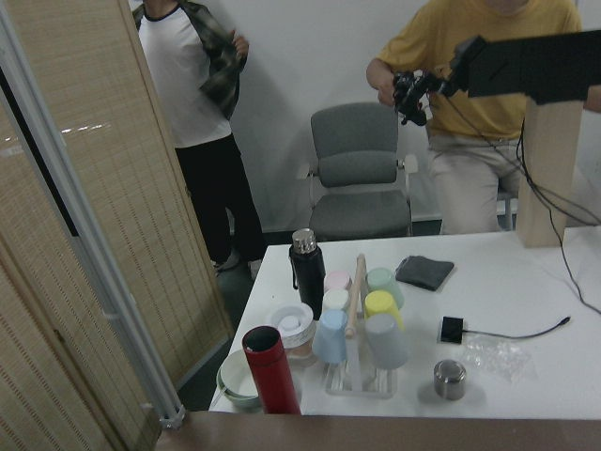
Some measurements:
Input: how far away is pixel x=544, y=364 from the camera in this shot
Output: The depth is 33.5 inches.
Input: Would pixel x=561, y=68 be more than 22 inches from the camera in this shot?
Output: yes
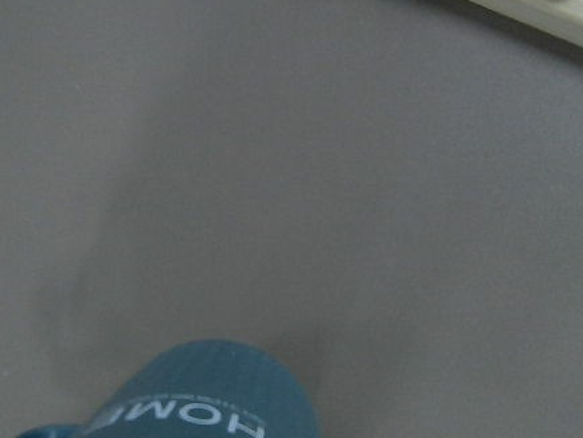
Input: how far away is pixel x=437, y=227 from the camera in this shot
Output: The depth is 9.7 inches.
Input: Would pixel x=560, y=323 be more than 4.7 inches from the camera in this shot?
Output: yes
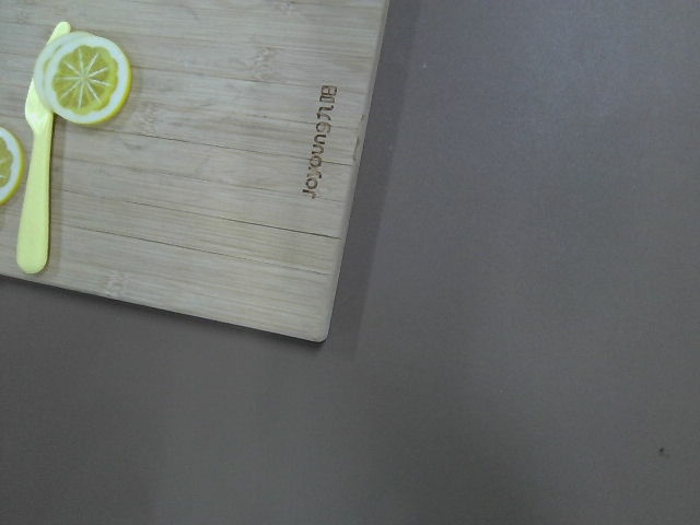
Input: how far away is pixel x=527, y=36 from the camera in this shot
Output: The depth is 12.0 inches.
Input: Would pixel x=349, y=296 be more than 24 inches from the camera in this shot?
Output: no
